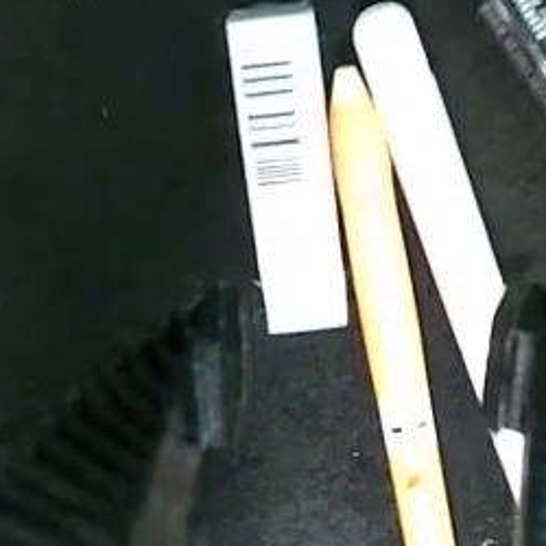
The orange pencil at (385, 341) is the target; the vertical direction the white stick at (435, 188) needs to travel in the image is down.
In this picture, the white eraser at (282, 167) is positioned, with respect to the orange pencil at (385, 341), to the left.
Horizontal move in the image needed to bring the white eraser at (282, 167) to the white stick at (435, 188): right.
